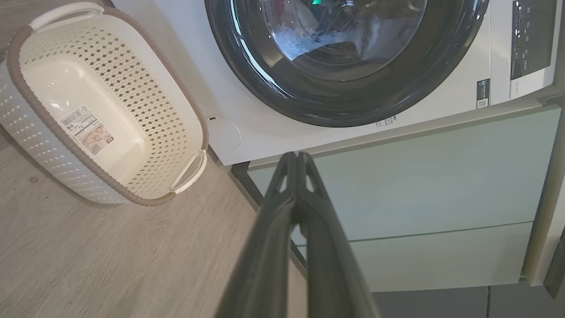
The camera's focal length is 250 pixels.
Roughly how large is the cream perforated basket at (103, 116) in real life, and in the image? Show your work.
Real size ≈ 29.8 cm
Endpoints: (30, 23), (169, 199)
Size in the image = √((169 - 30)² + (199 - 23)²) = 224 px
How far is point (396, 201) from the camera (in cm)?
73.7
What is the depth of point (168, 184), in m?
0.45
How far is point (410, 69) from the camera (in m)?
0.48
